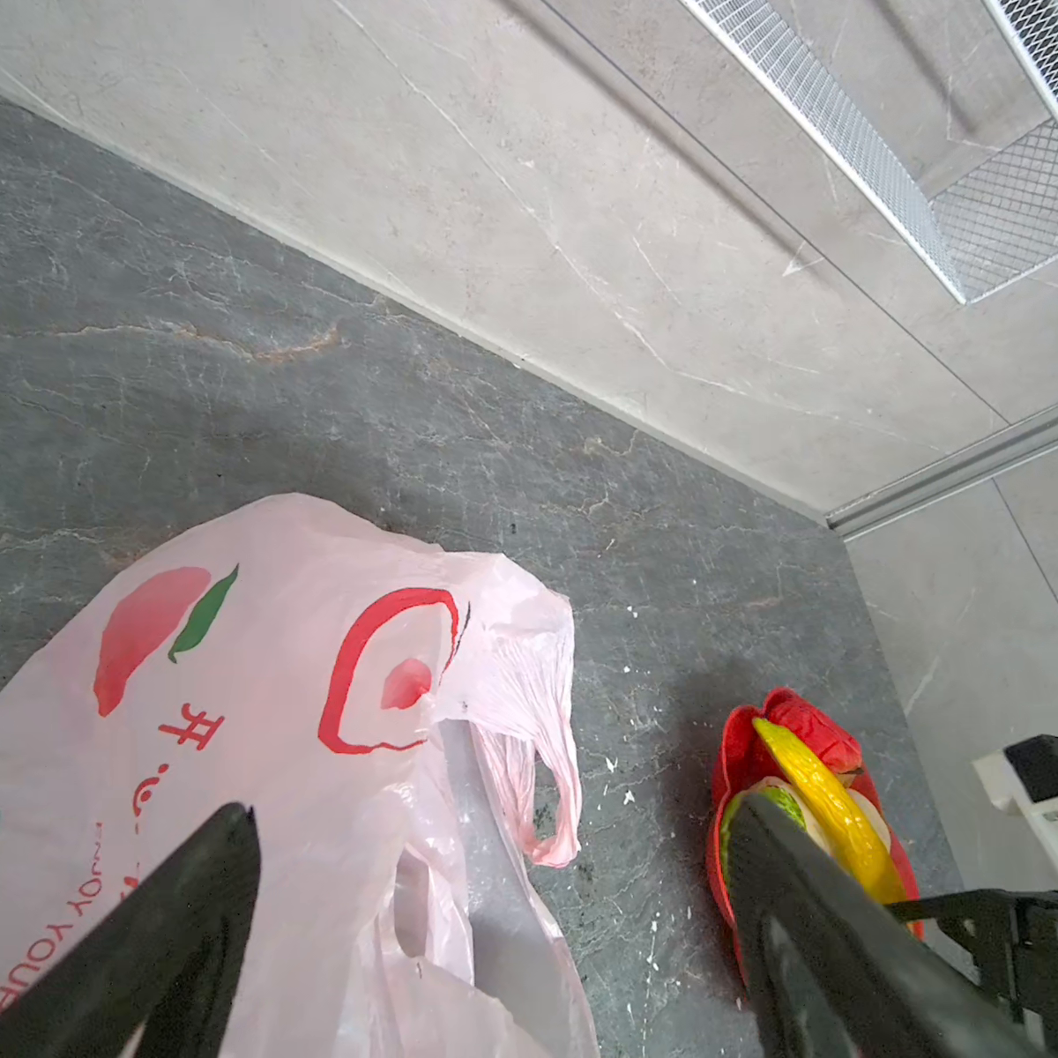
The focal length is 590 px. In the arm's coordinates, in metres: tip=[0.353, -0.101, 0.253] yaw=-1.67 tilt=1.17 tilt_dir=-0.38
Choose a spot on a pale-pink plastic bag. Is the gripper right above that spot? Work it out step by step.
Pale-pink plastic bag: at (218, 733)
Where the gripper would land: (339, 882)
Gap right in the image ~ -0.026 m
Gap up in the image ~ 0.039 m
Image right, in the arm's axes = (cos(yaw), sin(yaw)) = (cos(-1.67), sin(-1.67)) = (-0.099, -0.995)
Image up, in the arm's axes = (-sin(yaw), cos(yaw)) = (0.995, -0.099)
Move = gap right * image right + gap up * image up = -0.026 * (-0.099, -0.995) + 0.039 * (0.995, -0.099) = (0.041, 0.022) m
Target = tip + move = (0.353, -0.101) + (0.041, 0.022) = (0.394, -0.079) m
Length of the move = sqrt(0.041**2 + 0.022**2) = 0.047 m
Lined up (within 0.02 m)? 0.047 >= 0.02, so no
